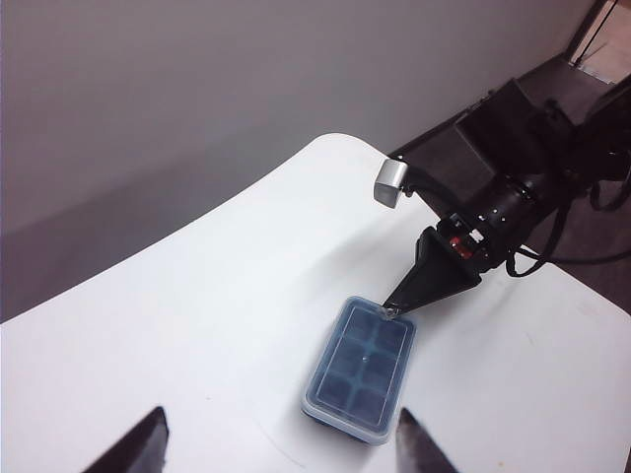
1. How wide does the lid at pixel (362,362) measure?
2.5in wide.
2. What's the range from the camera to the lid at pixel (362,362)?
It's 13.7in away.
